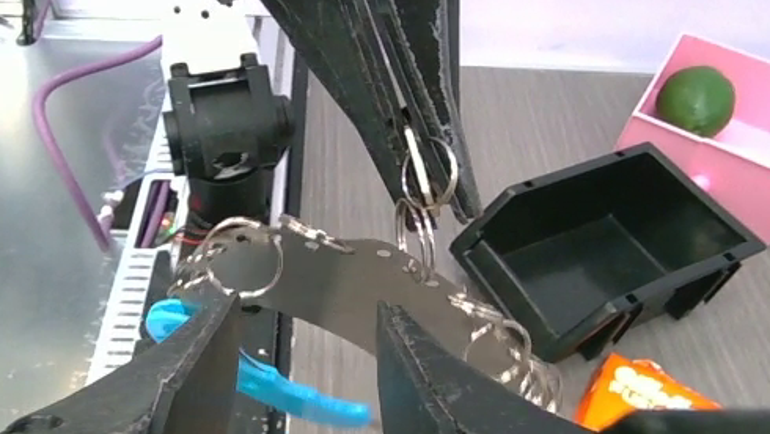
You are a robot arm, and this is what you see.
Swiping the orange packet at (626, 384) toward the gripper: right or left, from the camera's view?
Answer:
left
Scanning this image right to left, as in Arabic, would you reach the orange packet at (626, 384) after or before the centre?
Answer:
before
